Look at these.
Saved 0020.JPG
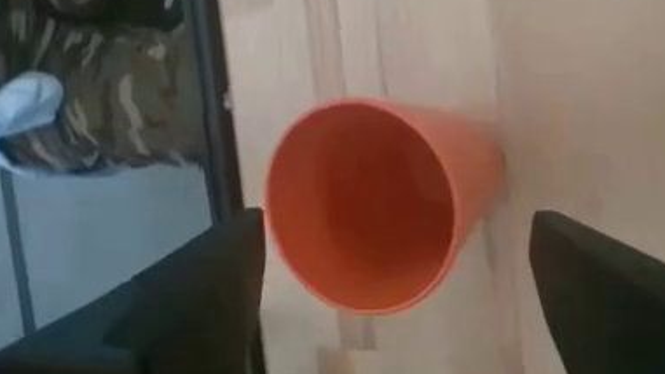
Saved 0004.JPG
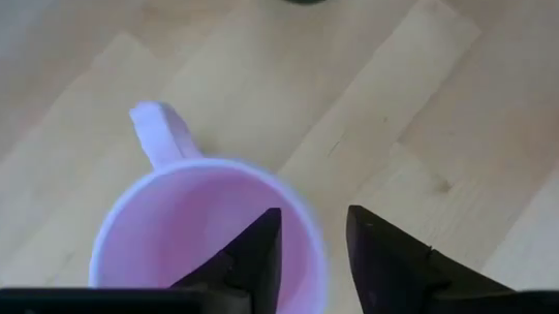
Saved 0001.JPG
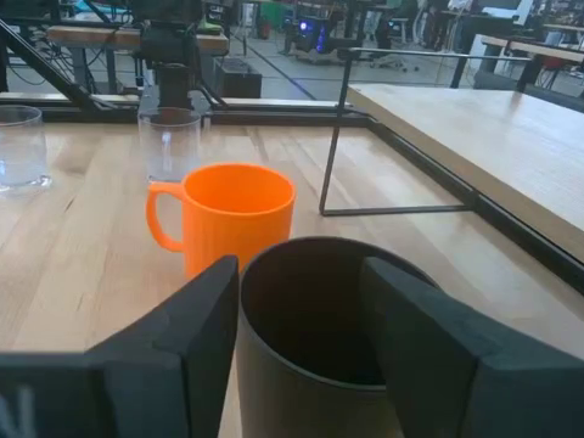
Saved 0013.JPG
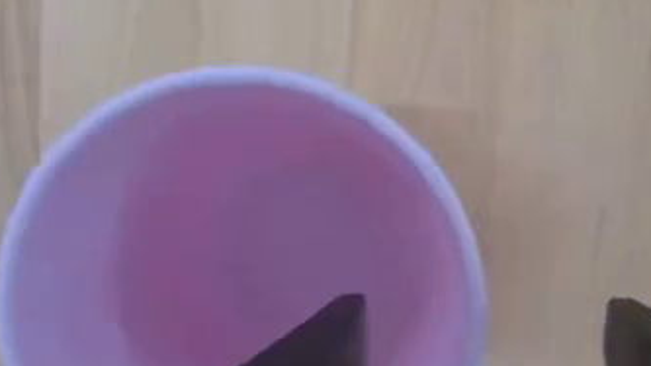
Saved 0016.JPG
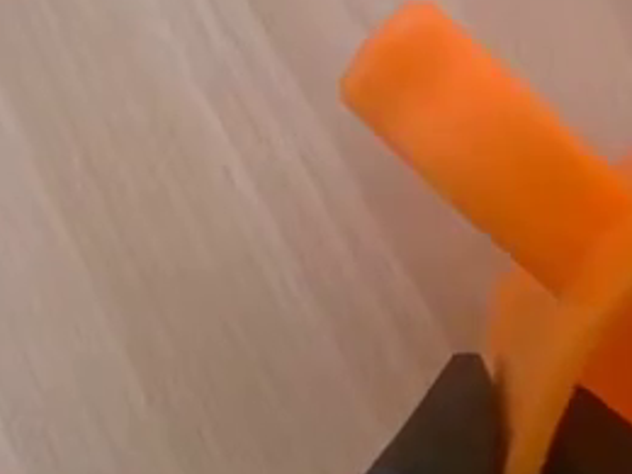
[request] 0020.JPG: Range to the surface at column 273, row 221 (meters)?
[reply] Maybe 0.232 m.
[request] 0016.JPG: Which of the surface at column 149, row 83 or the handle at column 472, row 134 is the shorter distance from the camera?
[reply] The handle at column 472, row 134 is closer.
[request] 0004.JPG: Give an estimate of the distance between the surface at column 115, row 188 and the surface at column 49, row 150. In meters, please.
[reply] Close to 0.050 m.
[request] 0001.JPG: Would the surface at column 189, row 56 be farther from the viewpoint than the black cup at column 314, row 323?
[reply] yes
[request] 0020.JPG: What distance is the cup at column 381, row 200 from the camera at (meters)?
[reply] Roughly 0.306 m.
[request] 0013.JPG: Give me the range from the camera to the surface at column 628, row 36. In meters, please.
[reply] It's roughly 0.188 m from the lens.
